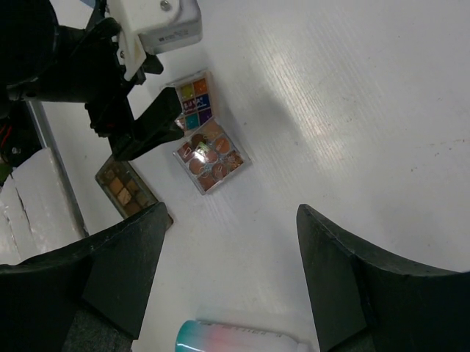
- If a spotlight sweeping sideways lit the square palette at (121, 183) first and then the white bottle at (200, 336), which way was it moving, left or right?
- right
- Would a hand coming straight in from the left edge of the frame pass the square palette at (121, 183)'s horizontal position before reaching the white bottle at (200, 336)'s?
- yes
